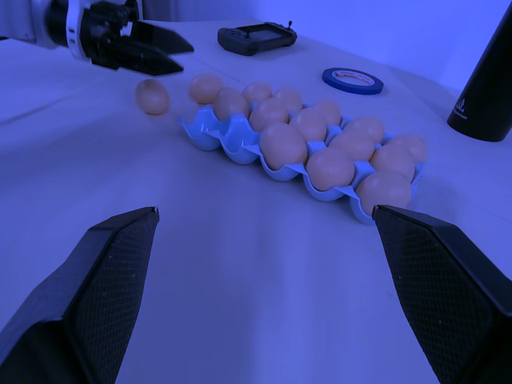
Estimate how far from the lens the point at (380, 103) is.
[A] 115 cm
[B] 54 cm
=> [B] 54 cm
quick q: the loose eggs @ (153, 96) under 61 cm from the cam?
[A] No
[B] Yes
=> [B] Yes
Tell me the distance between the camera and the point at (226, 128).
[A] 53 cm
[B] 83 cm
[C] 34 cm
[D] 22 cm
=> [C] 34 cm
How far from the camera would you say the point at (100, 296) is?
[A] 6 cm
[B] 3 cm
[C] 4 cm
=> [A] 6 cm
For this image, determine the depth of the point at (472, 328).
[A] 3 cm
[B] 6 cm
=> [B] 6 cm
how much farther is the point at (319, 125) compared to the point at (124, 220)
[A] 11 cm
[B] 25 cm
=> [B] 25 cm
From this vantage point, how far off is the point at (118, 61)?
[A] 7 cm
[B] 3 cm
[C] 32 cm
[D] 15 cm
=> [C] 32 cm
